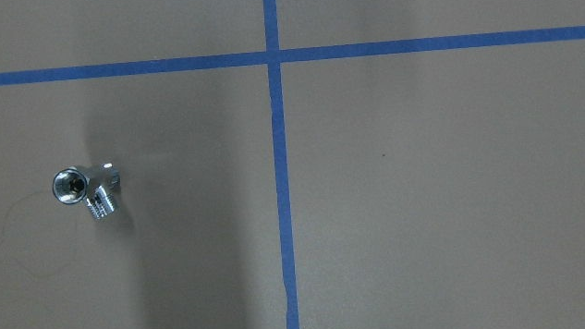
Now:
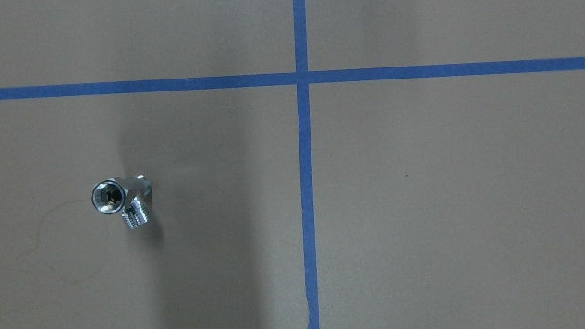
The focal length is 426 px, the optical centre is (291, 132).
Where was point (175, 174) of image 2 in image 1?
[144, 161]
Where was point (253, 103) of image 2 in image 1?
[223, 84]
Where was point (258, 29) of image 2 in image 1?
[226, 6]
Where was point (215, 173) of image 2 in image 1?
[186, 159]
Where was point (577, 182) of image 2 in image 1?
[560, 158]
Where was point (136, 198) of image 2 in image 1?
[101, 187]
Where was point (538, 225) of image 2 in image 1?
[521, 203]
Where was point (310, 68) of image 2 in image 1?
[281, 47]
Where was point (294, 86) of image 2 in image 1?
[265, 66]
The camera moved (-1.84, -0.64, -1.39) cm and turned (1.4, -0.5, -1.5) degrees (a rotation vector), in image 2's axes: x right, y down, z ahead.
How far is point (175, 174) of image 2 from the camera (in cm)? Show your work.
In image 1: (144, 161)
Lens distortion: small
Corrected for the turn = (144, 161) rotated by (-1.4, 0.5, 1.5) degrees = (147, 168)
Disparity in x = 147 - 175 = -28 px
Pixels from centre = 147 - 291 = -144 px
Depth = (focal length * move right - pixels from centre * move ahead) / disparity = (426 * (-1.84) - (-144) * (-1.39)) / (-28) = (-783.84 - 200.16) / (-28) = -984 / (-28) = 35.1 cm
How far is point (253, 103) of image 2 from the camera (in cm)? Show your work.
In image 1: (223, 84)
Lens distortion: small
Corrected for the turn = (223, 84) rotated by (-1.4, 0.5, 1.5) degrees = (228, 93)
Disparity in x = 228 - 253 = -25 px
Pixels from centre = 228 - 291 = -63 px
Depth = (focal length * move right - pixels from centre * move ahead) / disparity = (426 * (-1.84) - (-63) * (-1.39)) / (-25) = (-783.84 - 87.57) / (-25) = -871.41 / (-25) = 34.9 cm
